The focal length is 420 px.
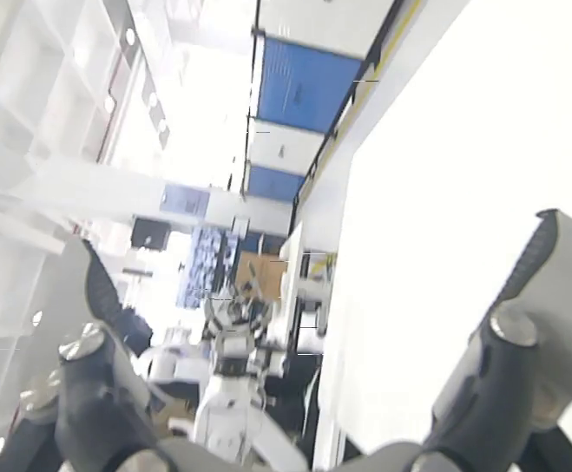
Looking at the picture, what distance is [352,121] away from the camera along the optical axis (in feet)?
11.499

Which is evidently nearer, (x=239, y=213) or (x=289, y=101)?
(x=289, y=101)

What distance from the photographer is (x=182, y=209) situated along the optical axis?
487.8 centimetres

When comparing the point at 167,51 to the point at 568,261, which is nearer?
the point at 568,261

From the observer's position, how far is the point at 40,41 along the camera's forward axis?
4426 millimetres

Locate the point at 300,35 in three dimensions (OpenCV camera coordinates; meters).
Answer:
(0.148, -1.616, 3.031)

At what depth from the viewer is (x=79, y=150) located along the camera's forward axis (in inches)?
205.96

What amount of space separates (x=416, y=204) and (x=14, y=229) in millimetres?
5284

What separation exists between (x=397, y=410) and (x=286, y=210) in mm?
5035

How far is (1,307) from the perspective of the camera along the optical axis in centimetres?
478.5

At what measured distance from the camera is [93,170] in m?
4.553

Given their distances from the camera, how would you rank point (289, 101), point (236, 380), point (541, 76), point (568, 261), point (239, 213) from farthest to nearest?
1. point (239, 213)
2. point (289, 101)
3. point (236, 380)
4. point (541, 76)
5. point (568, 261)

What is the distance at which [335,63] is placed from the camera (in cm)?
322.0

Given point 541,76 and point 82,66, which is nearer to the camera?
point 541,76

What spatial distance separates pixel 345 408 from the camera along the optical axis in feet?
2.277

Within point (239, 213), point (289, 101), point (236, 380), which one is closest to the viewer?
point (236, 380)

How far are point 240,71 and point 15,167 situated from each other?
10.440 feet

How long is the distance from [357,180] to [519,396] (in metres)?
0.821

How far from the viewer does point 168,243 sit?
5.143 metres

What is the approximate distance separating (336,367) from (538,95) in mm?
623

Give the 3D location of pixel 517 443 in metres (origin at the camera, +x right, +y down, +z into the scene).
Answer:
(0.039, 0.034, 0.065)

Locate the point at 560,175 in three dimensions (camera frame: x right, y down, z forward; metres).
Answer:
(0.210, -0.047, 0.284)

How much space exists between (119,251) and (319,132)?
3.201 metres
